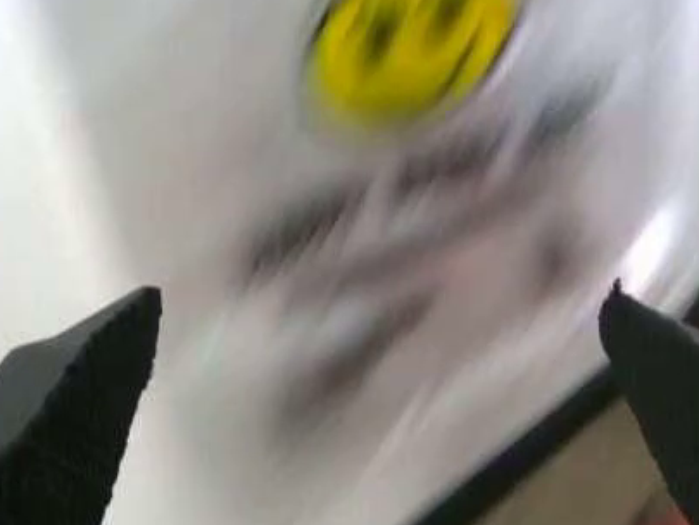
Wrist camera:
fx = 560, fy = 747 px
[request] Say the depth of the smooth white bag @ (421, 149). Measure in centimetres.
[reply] 29.3 cm
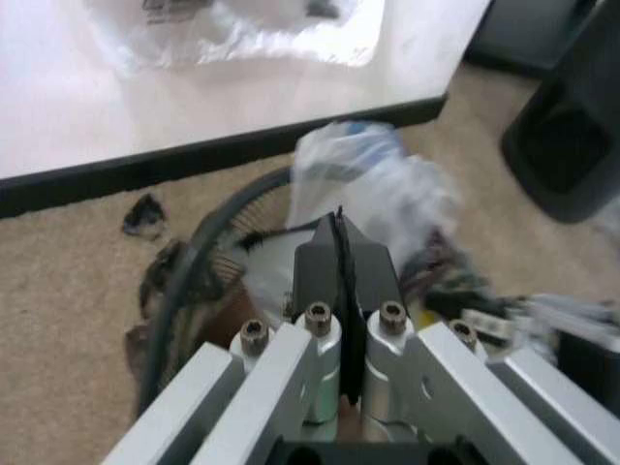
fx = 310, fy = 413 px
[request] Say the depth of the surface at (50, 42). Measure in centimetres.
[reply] 32.8 cm
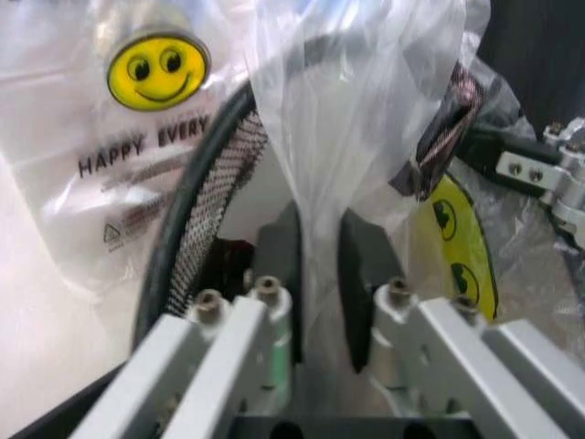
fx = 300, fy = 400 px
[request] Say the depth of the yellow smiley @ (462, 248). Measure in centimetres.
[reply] 19.3 cm
